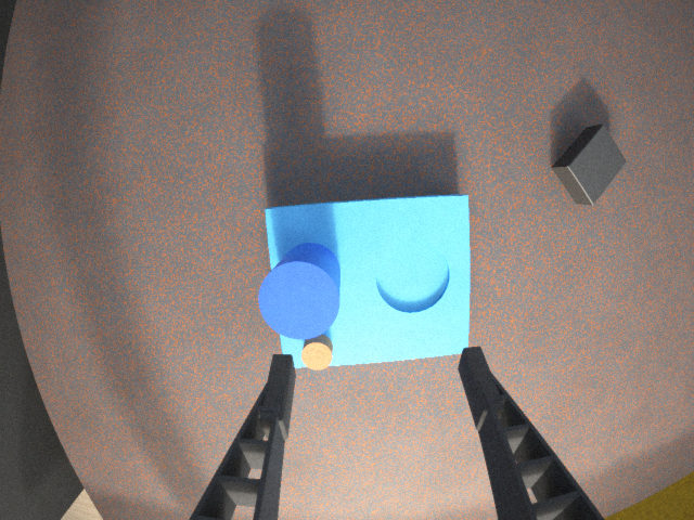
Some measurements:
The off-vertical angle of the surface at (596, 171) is 90 degrees.
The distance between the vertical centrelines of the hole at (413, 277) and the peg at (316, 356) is 80 mm.
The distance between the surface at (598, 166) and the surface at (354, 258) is 198 mm.
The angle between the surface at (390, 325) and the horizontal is 0 degrees.
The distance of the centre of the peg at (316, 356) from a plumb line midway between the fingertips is 49 mm.
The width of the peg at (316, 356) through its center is 20 mm.
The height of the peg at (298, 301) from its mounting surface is 63 mm.
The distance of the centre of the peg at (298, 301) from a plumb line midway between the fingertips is 38 mm.
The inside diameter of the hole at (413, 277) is 50 mm.
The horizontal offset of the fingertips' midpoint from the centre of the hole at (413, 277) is 34 mm.
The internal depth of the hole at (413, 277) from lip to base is 4 mm.
